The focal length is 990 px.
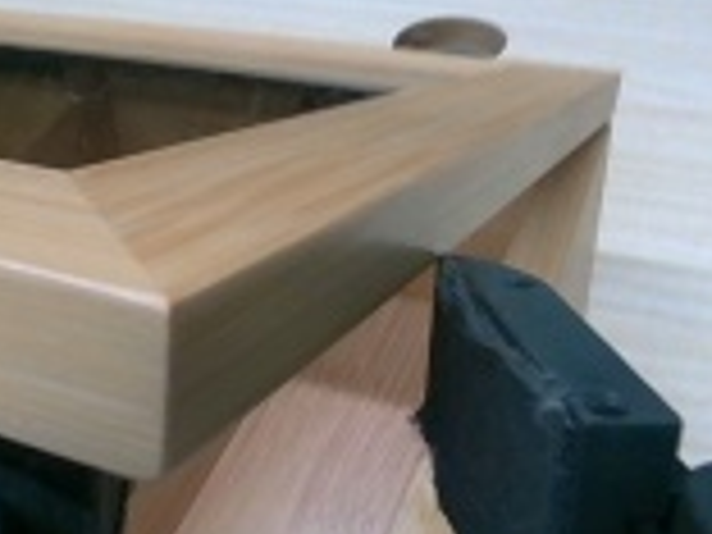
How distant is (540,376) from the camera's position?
8.2cm

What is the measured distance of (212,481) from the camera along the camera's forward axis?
0.888 feet

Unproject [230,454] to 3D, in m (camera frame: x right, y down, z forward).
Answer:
(-0.036, 0.053, 0.279)

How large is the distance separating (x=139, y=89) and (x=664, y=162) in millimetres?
195

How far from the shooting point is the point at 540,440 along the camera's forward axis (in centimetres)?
7.9

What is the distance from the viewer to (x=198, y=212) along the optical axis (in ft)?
0.280

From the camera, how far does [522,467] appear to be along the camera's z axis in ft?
0.268

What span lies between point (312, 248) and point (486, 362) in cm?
1.8

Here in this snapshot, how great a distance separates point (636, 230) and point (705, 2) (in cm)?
17.5

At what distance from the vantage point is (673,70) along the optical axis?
17.07 inches

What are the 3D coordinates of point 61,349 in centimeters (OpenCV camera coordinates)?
(-2.1, 0.6, 6.9)

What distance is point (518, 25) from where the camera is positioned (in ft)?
1.552

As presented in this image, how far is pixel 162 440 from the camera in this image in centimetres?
6.9

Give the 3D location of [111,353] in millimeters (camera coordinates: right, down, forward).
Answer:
(-17, 6, 68)

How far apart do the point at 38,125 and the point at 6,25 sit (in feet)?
0.145

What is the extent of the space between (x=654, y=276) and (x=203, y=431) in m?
0.282

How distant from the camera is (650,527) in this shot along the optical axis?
0.253 feet
